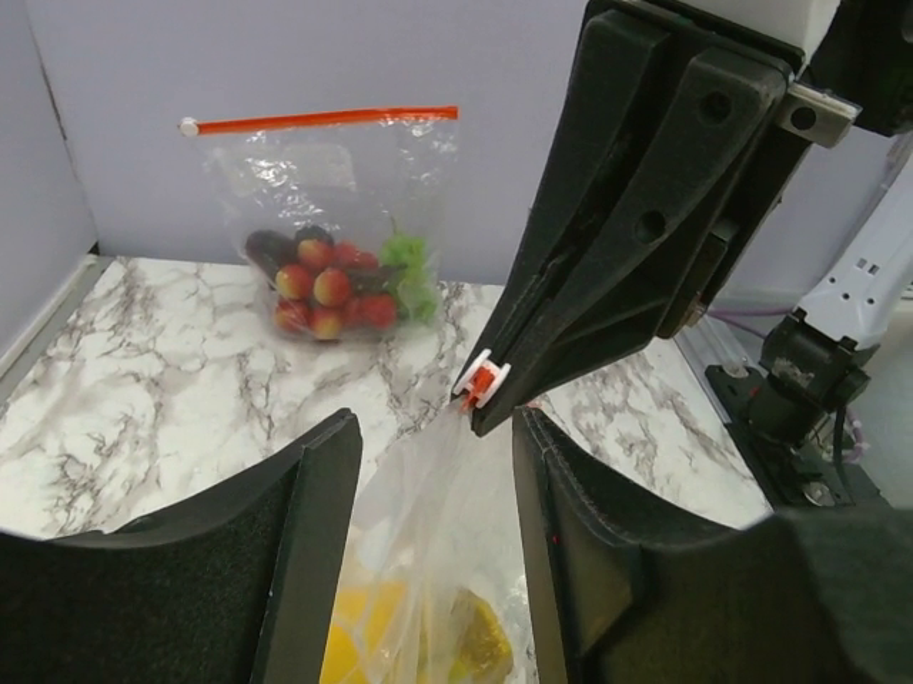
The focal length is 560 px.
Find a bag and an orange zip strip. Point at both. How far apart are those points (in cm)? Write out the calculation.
Bag: at (331, 195), depth: about 56.9 cm
Orange zip strip: at (397, 113), depth: about 54.0 cm
Offset across the image: about 10.1 cm
Depth offset = 56.9 - 54.0 = 2.9 cm
Straight-line distance = sqrt(offset across the image^2 + depth offset^2) = sqrt(10.1^2 + 2.9^2) = 10.5 cm
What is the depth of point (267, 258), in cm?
58.4
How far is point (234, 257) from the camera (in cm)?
74.4
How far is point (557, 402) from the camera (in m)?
0.598
